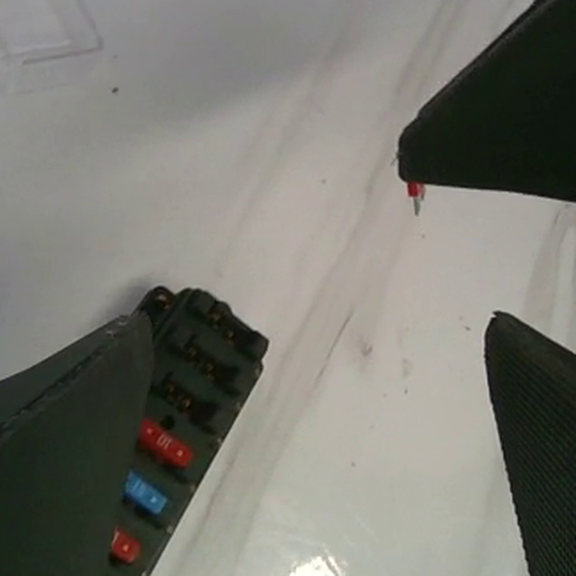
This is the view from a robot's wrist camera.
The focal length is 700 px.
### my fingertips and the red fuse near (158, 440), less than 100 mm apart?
yes

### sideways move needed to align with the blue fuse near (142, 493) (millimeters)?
44 mm left

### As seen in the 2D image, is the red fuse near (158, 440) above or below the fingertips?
below

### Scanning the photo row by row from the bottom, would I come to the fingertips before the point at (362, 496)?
no

